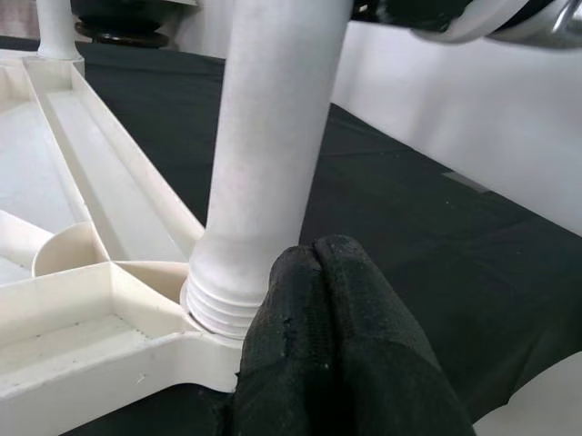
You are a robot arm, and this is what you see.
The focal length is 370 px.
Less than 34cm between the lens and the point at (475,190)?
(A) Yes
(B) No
(B) No
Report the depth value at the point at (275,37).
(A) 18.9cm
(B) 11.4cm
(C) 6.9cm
(B) 11.4cm
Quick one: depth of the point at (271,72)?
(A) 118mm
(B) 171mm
(A) 118mm
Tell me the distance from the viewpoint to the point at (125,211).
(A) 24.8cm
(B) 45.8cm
(A) 24.8cm
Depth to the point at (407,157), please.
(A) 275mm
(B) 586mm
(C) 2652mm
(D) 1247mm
(B) 586mm
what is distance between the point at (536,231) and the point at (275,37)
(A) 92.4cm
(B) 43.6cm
(B) 43.6cm
